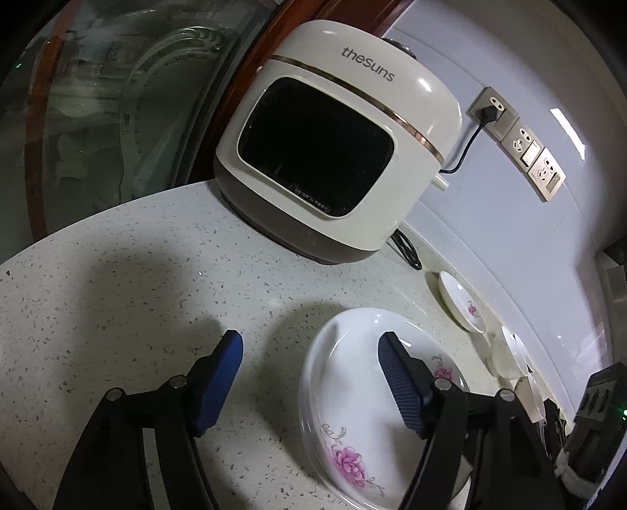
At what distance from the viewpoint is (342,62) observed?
0.415 ft

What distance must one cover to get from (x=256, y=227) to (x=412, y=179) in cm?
15.0

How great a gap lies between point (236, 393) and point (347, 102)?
196mm

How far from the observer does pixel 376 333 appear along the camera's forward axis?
0.165m

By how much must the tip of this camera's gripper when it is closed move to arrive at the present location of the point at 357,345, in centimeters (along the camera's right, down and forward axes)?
(3.3, 1.8, 2.8)

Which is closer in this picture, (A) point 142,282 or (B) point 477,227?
(A) point 142,282

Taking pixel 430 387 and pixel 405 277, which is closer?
pixel 430 387

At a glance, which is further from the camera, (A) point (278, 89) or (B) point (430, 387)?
(A) point (278, 89)

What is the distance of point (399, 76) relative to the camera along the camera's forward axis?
0.125 m

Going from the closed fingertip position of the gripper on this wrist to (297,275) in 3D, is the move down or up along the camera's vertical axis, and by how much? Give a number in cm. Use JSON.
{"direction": "up", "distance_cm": 2.8}

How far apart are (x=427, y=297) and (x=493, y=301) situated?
0.247 metres

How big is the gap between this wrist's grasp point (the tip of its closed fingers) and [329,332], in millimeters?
20

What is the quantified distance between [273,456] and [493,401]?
0.351 feet

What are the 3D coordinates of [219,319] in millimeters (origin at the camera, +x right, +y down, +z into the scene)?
(-57, 33, 142)

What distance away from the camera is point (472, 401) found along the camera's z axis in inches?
2.40

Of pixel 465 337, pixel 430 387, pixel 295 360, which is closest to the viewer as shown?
pixel 430 387

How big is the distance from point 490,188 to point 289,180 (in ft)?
1.359

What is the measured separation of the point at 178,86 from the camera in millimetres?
344

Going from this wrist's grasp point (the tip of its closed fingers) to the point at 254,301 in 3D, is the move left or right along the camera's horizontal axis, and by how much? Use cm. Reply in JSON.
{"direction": "left", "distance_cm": 4.0}

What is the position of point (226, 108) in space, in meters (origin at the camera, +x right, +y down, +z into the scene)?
(-0.133, -0.254, 0.307)

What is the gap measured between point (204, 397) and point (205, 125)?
15.97 inches

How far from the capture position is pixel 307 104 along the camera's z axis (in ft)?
0.477

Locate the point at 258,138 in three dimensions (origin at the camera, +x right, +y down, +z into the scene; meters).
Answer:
(-0.040, -0.100, 0.166)

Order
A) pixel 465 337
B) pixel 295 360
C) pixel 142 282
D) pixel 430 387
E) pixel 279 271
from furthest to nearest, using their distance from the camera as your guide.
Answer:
1. pixel 465 337
2. pixel 279 271
3. pixel 295 360
4. pixel 142 282
5. pixel 430 387

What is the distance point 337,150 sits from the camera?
15.8 cm

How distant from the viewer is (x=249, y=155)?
17.4cm

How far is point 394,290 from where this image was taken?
0.996ft
